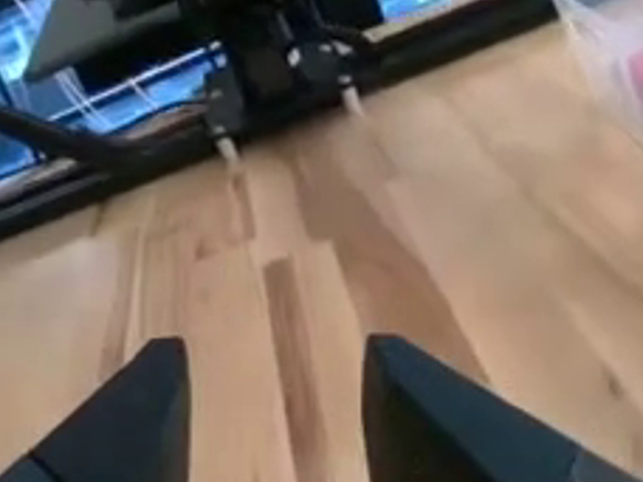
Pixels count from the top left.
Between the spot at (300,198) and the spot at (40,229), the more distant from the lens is the spot at (40,229).
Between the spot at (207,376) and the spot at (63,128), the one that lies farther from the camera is the spot at (63,128).
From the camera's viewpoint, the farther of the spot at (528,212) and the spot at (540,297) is the spot at (528,212).
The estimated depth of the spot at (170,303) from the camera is 558 millimeters.
